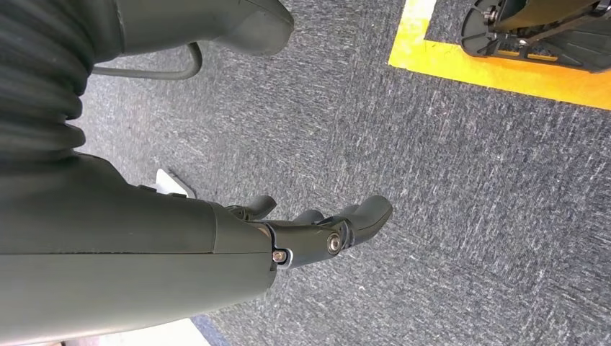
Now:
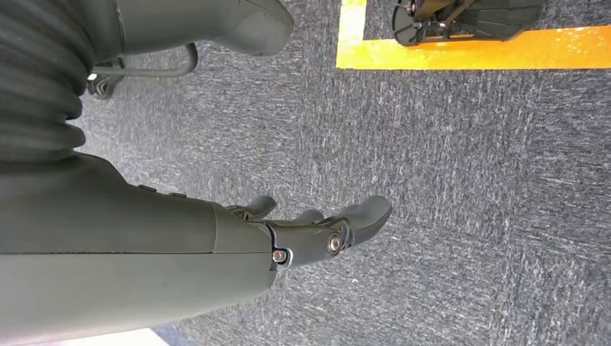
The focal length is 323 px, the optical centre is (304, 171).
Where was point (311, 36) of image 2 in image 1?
[367, 24]
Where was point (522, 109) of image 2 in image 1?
[594, 155]
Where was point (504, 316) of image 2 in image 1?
out of view
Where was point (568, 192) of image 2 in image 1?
out of view
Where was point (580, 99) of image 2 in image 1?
out of view
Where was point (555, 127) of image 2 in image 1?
out of view
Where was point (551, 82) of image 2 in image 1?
out of view
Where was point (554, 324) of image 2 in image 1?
out of view
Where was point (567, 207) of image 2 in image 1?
out of view
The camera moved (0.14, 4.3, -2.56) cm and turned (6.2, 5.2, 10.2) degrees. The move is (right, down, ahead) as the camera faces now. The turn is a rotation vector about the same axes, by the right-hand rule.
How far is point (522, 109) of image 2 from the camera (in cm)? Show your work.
Match in image 1: (594, 155)
Lens distortion: small
With the camera's turn undone = (594, 155) rotated by (-6.2, -5.2, -10.2) degrees = (539, 145)
Parallax in y = 145 − 109 = 36 px
Pixels from centre = 145 − 171 = -26 px
Depth = (focal length × move down − pixels from centre × move ahead) / parallax = (323 × 4.3 − (-26) × (-2.56)) / 36 = (1388.9 − 66.56) / 36 = 1322.34 / 36 = 36.7 cm
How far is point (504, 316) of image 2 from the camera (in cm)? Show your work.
Match in image 1: out of view, so can't triangulate
Depth ≈ 38.5 cm
